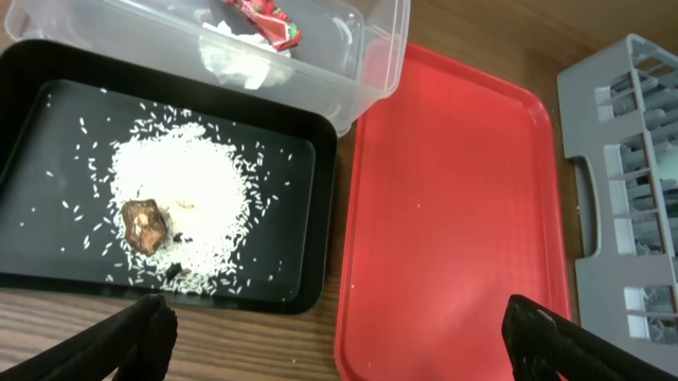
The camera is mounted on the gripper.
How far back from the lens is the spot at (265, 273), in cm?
Somewhere near 31.4 centimetres.
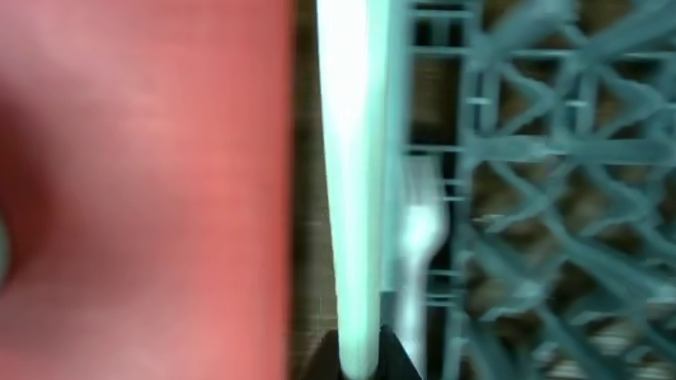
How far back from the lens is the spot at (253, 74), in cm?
Somewhere near 24.6 centimetres.
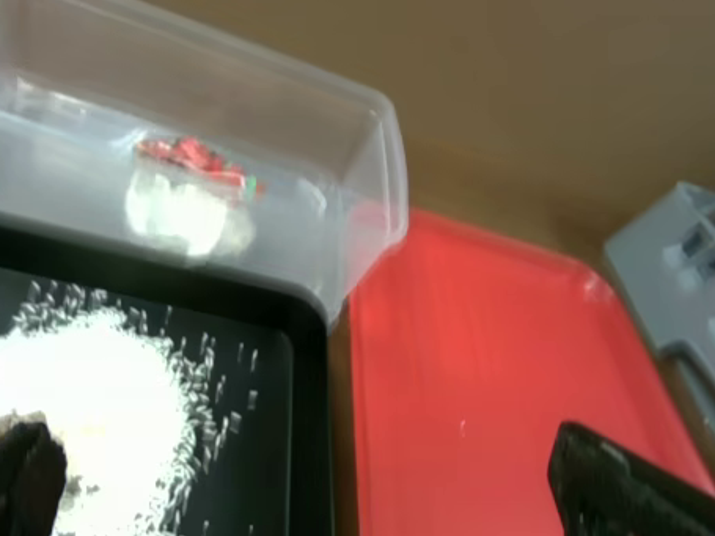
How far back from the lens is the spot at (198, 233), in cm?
Somewhere near 30.3 centimetres.
